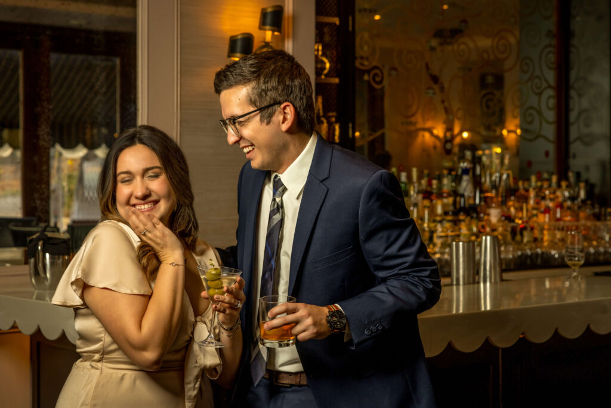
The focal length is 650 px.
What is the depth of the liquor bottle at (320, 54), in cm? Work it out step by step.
Opposite edges: (316, 32), (318, 77)
Actual span ≈ 30.8 cm
Apparent span = √((318 - 316)² + (77 - 32)²) = 45 px
Distance = focal length · actual span / apparent span = 650 · 30.8 / 45 = 444.9 cm
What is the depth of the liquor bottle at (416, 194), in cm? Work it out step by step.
Opposite edges: (414, 167), (416, 220)
Actual span ≈ 37.1 cm
Apparent span = √((416 - 414)² + (220 - 167)²) = 53 px
Distance = focal length · actual span / apparent span = 650 · 37.1 / 53 = 455.0 cm
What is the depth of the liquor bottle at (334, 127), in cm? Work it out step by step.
Opposite edges: (332, 112), (334, 143)
Actual span ≈ 21.7 cm
Apparent span = √((334 - 332)² + (143 - 112)²) = 31 px
Distance = focal length · actual span / apparent span = 650 · 21.7 / 31 = 455.0 cm
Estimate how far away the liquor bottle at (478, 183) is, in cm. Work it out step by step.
Opposite edges: (478, 156), (478, 206)
Actual span ≈ 36.8 cm
Apparent span = 206 - 156 = 50 px
Distance = focal length · actual span / apparent span = 650 · 36.8 / 50 = 478.4 cm
